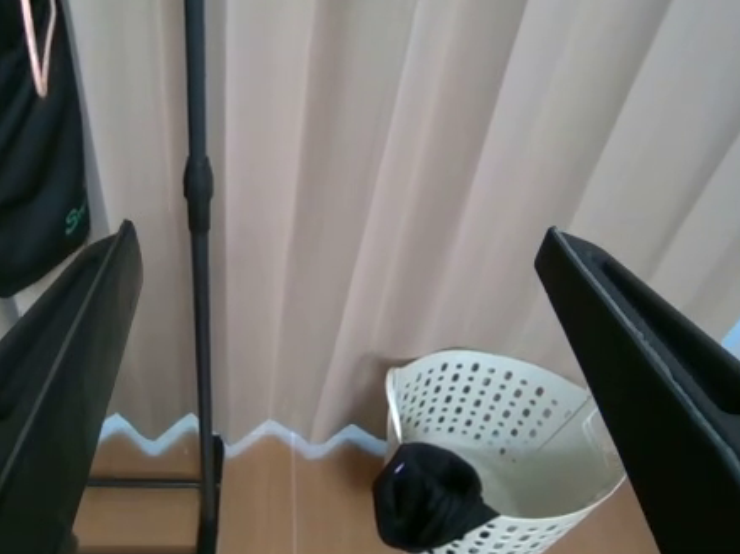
I want to know how far the point at 327,111 is from the camera. (Unit: inches) Don't use digits.
=> Thirty-one inches
Is the distance from the camera to the point at 558,115 greater than the distance to the point at 585,457?
=> No
Pick the nearer of the point at 427,155 and the point at 324,512.
=> The point at 427,155
From the camera, how far is the point at 373,179? (Unit: inches) Don't use digits.
=> Thirty-three inches
Judging from the image, how far is the point at 327,111 from the point at 324,512? (Unit: inches) Don't use digits.
=> Thirty-three inches
Give me the direct distance from the point at 585,457 to the point at 292,369. (Unit: inches) Don't use digits.
=> Twenty-three inches
Is the point at 292,369 out past 60 inches from the camera?
=> No
